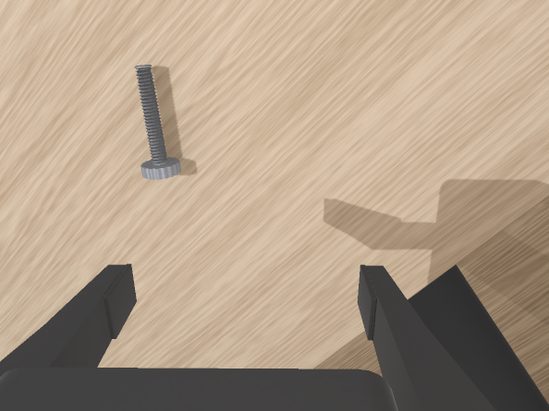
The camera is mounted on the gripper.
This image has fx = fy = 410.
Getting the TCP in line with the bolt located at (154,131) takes 2 in to the left and 1 in up.
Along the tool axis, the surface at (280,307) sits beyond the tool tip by 4 in.
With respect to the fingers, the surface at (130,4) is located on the left.
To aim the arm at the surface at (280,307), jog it 0 in to the right and 4 in down.
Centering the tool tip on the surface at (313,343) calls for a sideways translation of 1 in to the right.
